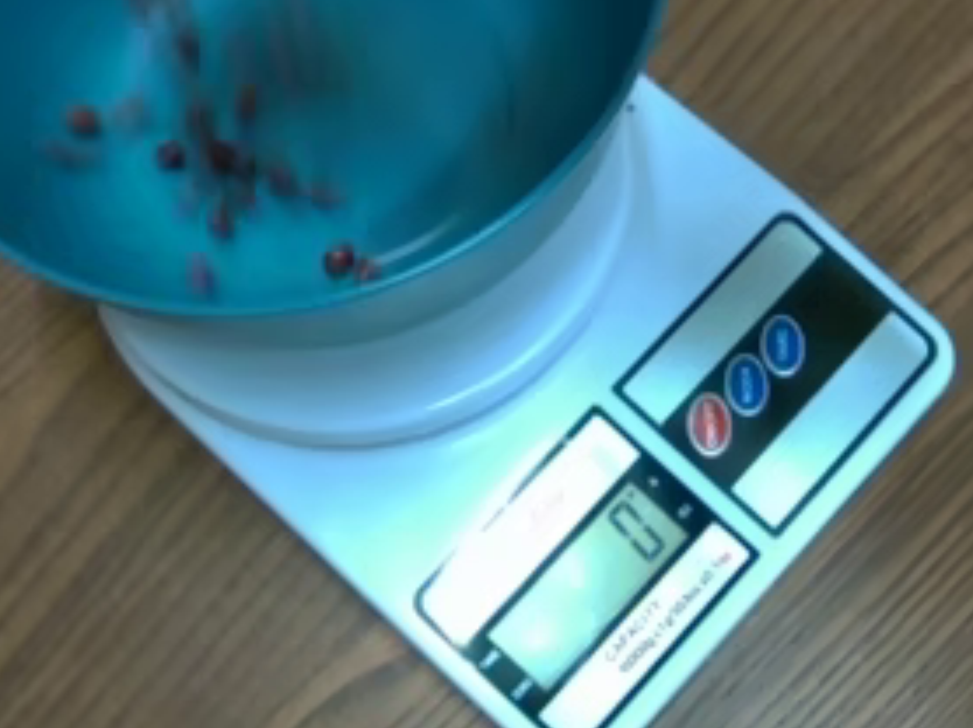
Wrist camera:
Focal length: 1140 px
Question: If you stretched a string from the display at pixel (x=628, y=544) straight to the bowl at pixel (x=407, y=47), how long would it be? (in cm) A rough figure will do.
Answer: 14

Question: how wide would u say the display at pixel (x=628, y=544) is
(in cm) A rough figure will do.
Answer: 2

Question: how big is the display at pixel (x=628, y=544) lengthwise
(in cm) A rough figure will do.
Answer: 5

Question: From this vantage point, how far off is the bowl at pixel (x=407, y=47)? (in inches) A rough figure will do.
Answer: 11

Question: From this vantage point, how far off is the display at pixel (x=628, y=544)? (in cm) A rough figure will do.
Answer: 28

